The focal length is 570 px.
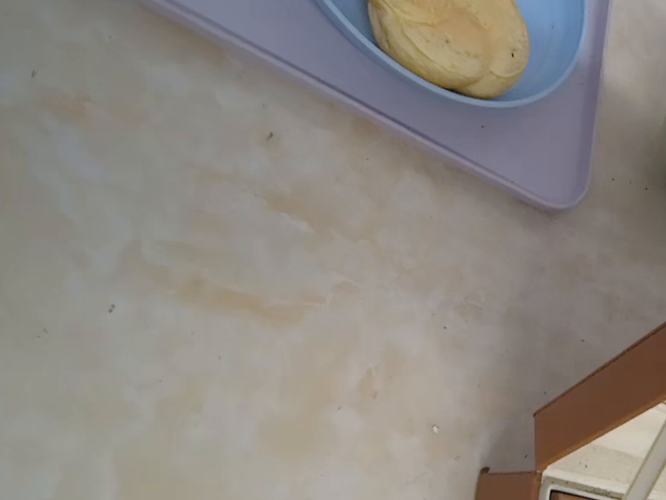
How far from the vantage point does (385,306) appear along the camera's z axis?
30.1cm

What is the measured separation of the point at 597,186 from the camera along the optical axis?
14.60 inches

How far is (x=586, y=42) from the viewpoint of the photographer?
1.295ft

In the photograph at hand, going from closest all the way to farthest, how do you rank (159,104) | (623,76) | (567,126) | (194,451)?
(194,451)
(159,104)
(567,126)
(623,76)

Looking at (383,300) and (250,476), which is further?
(383,300)

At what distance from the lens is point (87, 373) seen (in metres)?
0.26

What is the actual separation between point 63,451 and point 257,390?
0.226 feet

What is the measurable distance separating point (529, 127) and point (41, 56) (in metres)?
0.24

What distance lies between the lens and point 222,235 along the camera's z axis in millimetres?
289

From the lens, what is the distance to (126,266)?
0.28 metres

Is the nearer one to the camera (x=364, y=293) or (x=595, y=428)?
(x=595, y=428)

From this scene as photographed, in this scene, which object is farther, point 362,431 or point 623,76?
point 623,76

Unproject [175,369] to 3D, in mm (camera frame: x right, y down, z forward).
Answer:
(-61, 48, 268)

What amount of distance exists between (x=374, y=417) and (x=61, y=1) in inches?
8.10

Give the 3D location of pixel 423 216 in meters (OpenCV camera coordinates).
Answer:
(0.050, -0.017, 0.321)

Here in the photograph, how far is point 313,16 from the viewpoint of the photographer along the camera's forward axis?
0.33 meters

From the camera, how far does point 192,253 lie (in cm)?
28.3

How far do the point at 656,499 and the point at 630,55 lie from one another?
0.32 meters

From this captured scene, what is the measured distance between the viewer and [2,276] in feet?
0.87

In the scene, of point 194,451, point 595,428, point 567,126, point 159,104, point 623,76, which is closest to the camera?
point 595,428

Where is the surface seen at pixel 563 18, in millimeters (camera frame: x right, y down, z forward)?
(151, -145, 373)

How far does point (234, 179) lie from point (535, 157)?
0.18 metres

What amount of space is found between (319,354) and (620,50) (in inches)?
12.52
